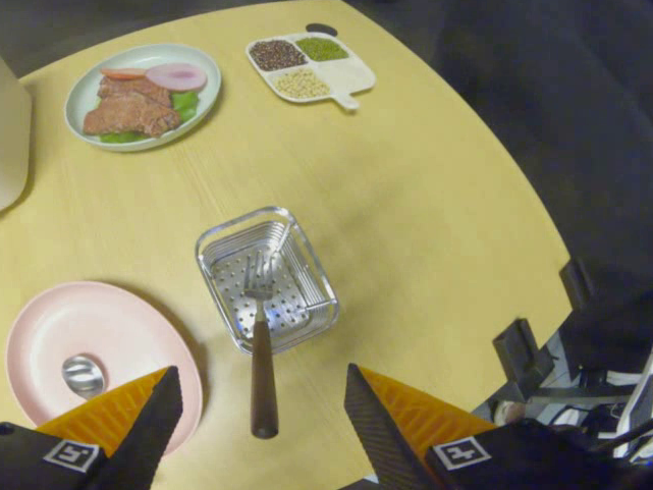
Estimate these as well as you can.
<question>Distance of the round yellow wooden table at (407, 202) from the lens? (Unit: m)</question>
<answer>0.386</answer>
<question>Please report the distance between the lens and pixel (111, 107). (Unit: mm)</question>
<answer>281</answer>
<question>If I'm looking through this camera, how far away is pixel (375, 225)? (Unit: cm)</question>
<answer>36.4</answer>
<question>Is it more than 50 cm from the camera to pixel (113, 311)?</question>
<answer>Nope</answer>
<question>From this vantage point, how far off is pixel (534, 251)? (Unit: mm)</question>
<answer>423</answer>
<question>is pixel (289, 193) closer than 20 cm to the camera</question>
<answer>Nope</answer>
